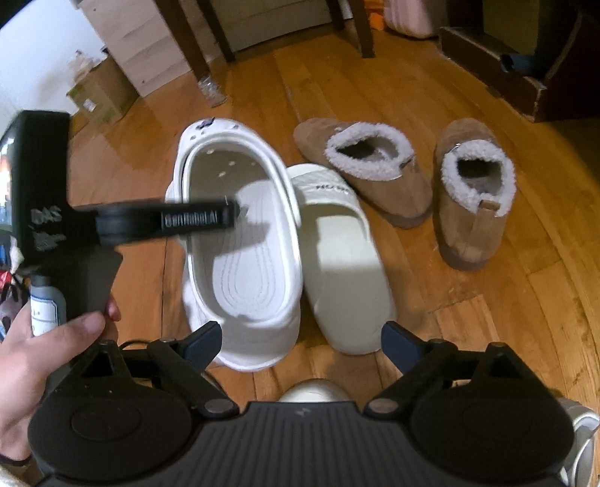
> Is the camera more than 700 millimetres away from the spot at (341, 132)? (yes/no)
No
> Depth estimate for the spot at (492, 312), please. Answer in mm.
The depth is 255 millimetres.
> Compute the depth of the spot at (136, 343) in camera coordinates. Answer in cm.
The spot at (136, 343) sits about 36.2 centimetres away.
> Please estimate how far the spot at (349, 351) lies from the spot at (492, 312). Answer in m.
0.167 metres or so.
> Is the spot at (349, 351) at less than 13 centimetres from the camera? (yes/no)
No
